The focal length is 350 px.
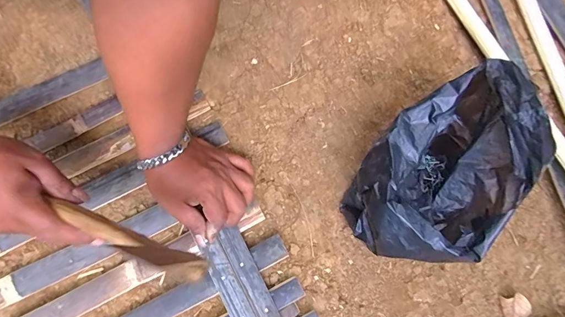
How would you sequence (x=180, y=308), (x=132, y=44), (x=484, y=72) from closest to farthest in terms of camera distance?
1. (x=132, y=44)
2. (x=484, y=72)
3. (x=180, y=308)

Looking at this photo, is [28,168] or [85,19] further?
[85,19]

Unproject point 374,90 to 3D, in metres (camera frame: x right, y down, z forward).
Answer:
(0.130, -0.097, 0.491)

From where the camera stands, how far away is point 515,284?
45.2 cm

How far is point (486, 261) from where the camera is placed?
1.481ft

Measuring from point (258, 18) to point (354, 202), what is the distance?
0.30 metres

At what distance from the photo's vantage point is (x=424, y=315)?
1.459 ft

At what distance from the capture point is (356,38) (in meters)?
0.50

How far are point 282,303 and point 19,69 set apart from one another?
0.47m

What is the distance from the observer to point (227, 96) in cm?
49.0

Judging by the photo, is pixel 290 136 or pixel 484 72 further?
pixel 290 136

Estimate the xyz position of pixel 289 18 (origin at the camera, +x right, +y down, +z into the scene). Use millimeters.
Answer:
(10, -204, 501)

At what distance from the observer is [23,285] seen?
40.6cm

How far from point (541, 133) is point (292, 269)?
1.012ft

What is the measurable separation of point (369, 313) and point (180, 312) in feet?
0.78

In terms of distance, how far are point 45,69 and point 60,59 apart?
0.02 metres

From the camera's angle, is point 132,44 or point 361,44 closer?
point 132,44

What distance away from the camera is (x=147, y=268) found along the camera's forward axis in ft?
1.39

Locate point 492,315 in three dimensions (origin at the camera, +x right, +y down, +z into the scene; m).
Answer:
(0.265, 0.199, 0.444)

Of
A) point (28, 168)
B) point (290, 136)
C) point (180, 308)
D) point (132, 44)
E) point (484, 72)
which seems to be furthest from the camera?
point (290, 136)

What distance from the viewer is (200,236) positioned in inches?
16.36

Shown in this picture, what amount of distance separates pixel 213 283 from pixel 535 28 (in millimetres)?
559

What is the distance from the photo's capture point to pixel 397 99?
0.48 m
